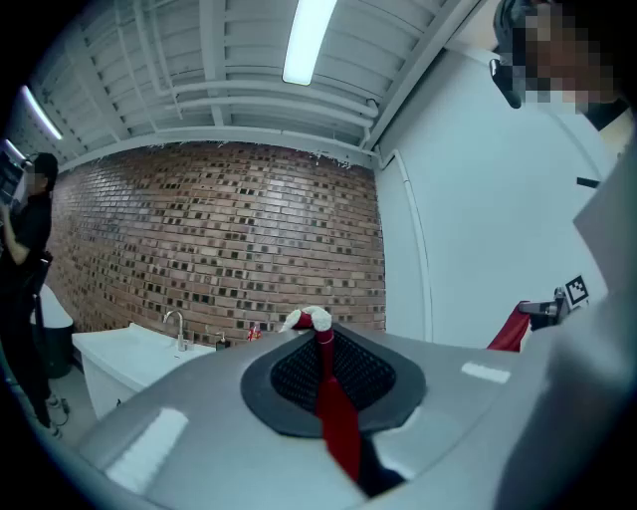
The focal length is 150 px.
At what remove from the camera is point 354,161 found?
137.4cm

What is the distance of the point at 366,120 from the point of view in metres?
1.044

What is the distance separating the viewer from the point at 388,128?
1157 millimetres

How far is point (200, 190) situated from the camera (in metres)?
0.913

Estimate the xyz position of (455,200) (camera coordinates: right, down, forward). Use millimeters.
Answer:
(690, -269, 593)

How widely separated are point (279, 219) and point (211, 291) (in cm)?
64.6

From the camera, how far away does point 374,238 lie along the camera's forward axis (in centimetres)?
118.3

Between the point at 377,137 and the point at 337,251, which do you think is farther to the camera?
the point at 377,137

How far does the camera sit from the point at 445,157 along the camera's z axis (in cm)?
62.8

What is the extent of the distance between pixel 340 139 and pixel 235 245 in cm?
162.4

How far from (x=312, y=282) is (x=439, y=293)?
0.746m

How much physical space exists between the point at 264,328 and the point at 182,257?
2.326ft

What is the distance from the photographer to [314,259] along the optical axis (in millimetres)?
1011

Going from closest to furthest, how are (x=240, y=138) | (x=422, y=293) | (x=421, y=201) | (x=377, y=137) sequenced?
(x=422, y=293), (x=421, y=201), (x=240, y=138), (x=377, y=137)

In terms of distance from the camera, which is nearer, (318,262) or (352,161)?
(318,262)

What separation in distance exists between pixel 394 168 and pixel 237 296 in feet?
4.952

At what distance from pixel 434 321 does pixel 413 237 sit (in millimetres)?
518

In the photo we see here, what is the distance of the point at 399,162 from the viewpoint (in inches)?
38.63

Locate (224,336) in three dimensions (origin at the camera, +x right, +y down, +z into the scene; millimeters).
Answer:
(-579, 500, 746)

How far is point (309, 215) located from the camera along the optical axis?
108.4cm

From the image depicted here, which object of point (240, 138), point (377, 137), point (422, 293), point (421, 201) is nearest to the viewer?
point (422, 293)

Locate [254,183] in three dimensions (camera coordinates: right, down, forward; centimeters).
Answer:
(-50.8, -53.3, 103.6)
